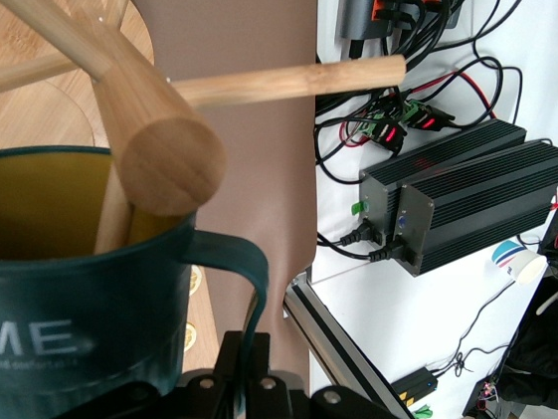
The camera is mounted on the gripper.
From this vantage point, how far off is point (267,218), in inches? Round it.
Depth: 19 inches.
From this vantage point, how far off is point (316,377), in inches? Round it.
Depth: 29 inches.
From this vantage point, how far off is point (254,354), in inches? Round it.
Depth: 5 inches.
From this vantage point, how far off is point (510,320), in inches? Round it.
Depth: 41 inches.
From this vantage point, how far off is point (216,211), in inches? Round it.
Depth: 17 inches.
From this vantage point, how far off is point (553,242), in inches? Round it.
Depth: 34 inches.
